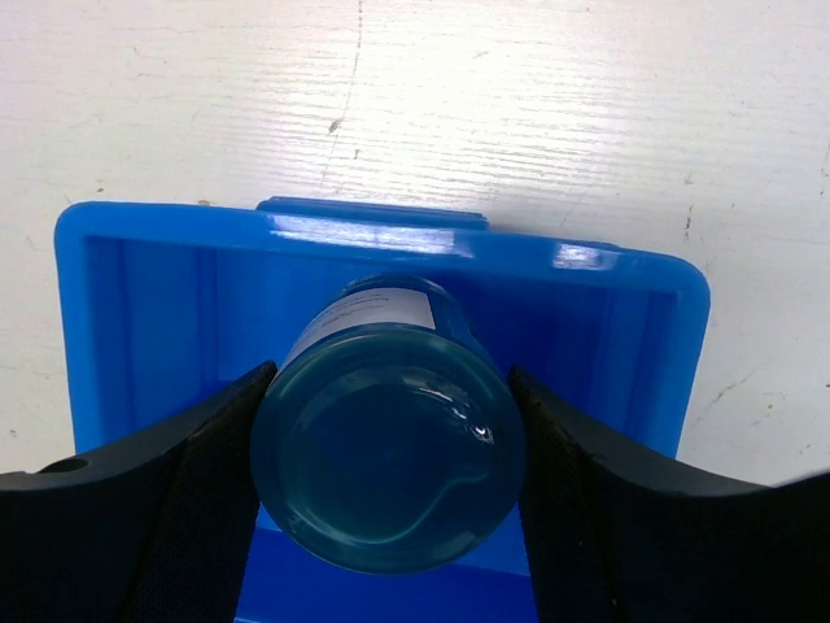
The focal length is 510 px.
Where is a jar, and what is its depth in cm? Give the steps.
Location: (389, 454)
Endpoints: (265, 508), (493, 367)
Span in the image = sqrt((493 - 265)^2 + (508 - 367)^2) = 268 px
Real span ≈ 6.1 cm
Depth = focal length * real span / span in the image = 510 * 6.1 / 268 = 11.6 cm
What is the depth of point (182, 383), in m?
0.224
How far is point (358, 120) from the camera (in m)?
0.219
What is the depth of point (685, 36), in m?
0.192
